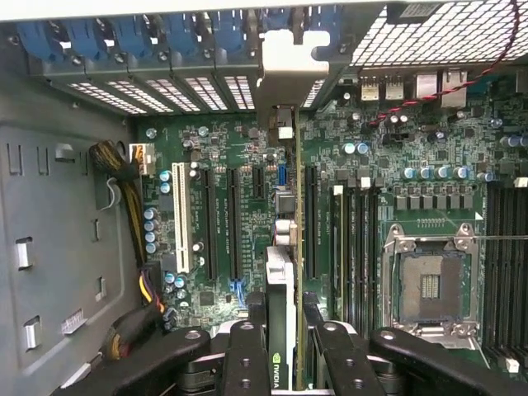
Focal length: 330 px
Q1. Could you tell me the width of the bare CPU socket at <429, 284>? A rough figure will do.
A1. 5cm.

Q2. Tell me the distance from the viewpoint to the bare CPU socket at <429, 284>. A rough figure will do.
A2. 26cm.

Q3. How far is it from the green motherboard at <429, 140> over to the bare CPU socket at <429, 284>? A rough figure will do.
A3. 12cm.

